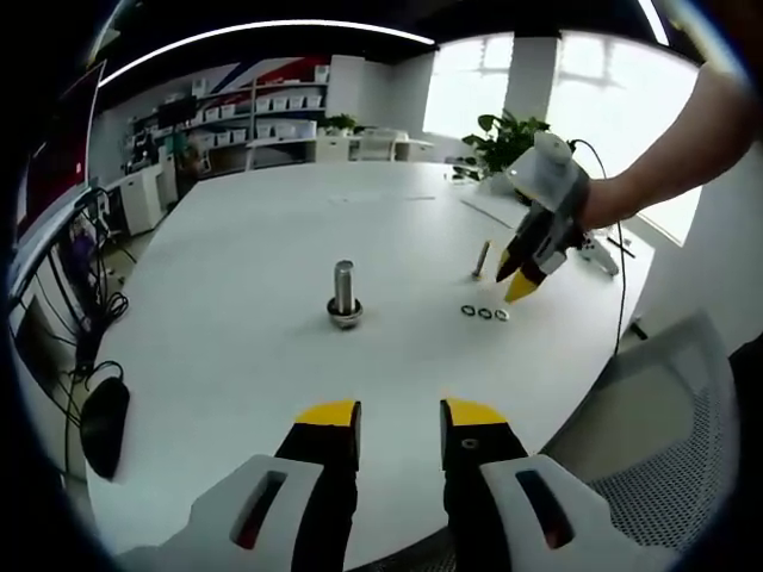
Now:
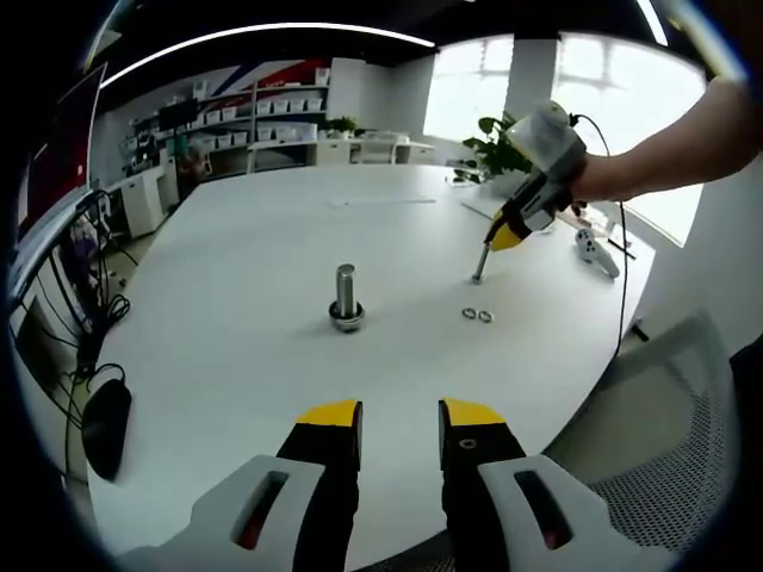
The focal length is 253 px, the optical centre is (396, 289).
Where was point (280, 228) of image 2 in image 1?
[279, 224]
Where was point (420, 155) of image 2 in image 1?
[419, 152]
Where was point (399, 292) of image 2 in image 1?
[398, 289]
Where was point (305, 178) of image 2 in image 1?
[304, 175]
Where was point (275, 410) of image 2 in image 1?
[273, 407]
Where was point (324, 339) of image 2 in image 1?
[323, 336]
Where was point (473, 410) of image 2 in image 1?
[475, 410]
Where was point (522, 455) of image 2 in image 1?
[524, 455]
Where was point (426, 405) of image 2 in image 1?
[426, 405]
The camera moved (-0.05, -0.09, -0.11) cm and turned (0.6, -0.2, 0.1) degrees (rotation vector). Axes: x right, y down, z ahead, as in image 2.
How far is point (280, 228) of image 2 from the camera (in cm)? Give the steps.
In image 1: (279, 224)
Lens distortion: too large to triangulate
Estimated depth ~ 44.1 cm
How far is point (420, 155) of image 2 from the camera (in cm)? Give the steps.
In image 1: (419, 152)
Lens distortion: too large to triangulate
Estimated depth ~ 270.2 cm
